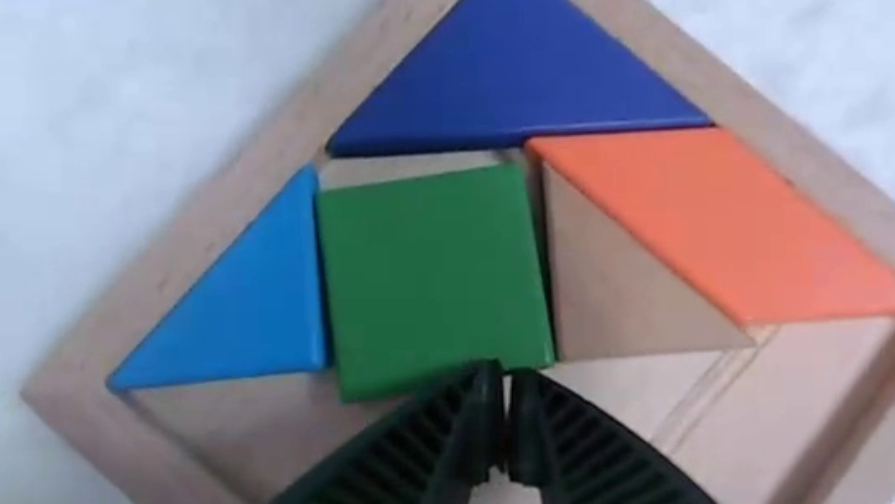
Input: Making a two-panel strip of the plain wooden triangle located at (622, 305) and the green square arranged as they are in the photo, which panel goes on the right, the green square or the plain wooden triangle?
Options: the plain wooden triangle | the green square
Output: the plain wooden triangle
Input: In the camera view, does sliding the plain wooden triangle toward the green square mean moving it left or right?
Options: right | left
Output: left
